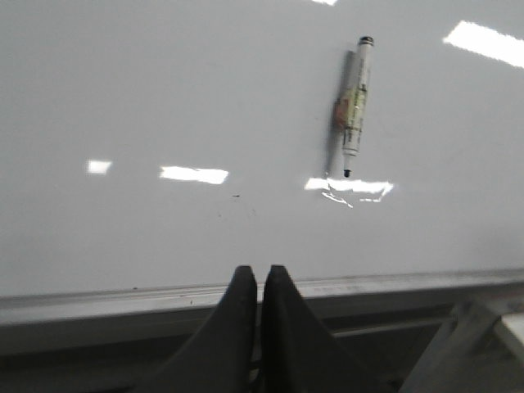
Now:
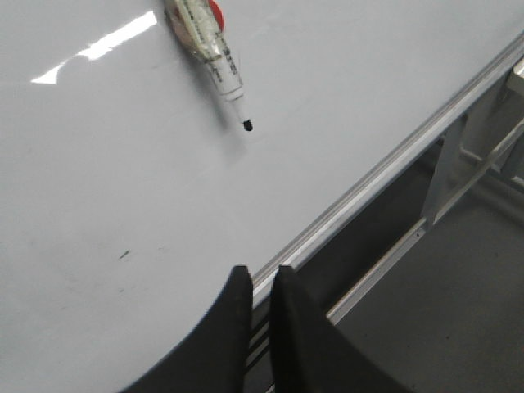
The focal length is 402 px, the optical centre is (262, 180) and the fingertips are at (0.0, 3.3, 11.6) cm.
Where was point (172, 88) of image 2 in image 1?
[317, 133]
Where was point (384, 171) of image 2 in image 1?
[398, 282]
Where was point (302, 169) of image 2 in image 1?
[352, 234]
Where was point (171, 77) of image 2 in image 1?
[320, 128]
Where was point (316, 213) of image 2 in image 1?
[342, 272]
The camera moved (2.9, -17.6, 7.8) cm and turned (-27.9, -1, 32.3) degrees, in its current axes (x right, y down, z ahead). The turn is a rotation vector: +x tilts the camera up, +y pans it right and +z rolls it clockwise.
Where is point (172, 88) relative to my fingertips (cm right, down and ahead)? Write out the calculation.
Same point in image 1: (317, 133)
Lens distortion: small
With the camera's turn undone = (317, 133) rotated by (27.9, 1, -32.3) degrees = (233, -118)
Disparity in y = -118 - 88 = -206 px
Pixels from centre = -118 - 180 = -298 px
Depth = (focal length · move down - pixels from centre · move ahead) / disparity = (402 · (-17.6) - (-298) · 7.8) / (-206) = (-7075.2 - (-2324.4)) / (-206) = -4750.8 / (-206) = 23.1 cm
Right of the camera = (x - centre x) · depth / focal length = (172 - 262) · 23.1 / 402 = -5.2 cm
Down from the camera = (y - centre y) · depth / focal length = (88 - 180) · 23.1 / 402 = -5.3 cm
Offset = (right, down, depth) - fingertips = (-5.2, -5.3, 23.1) - (0.0, 3.3, 11.6) = (-5.2, -8.6, 11.5) cm
Between the fingers? no
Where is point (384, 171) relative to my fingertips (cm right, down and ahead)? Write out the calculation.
Same point in image 1: (398, 282)
Lens distortion: small
With the camera's turn undone = (398, 282) rotated by (27.9, 1, -32.3) degrees = (390, -4)
Disparity in y = -4 - 171 = -175 px
Pixels from centre = -4 - 180 = -184 px
Depth = (focal length · move down - pixels from centre · move ahead) / disparity = (402 · (-17.6) - (-184) · 7.8) / (-175) = (-7075.2 - (-1435.2)) / (-175) = -5640 / (-175) = 32.2 cm
Right of the camera = (x - centre x) · depth / focal length = (384 - 262) · 32.2 / 402 = 9.8 cm
Down from the camera = (y - centre y) · depth / focal length = (171 - 180) · 32.2 / 402 = -0.7 cm
Offset = (right, down, depth) - fingertips = (9.8, -0.7, 32.2) - (0.0, 3.3, 11.6) = (9.8, -4.0, 20.6) cm
Between the fingers? no
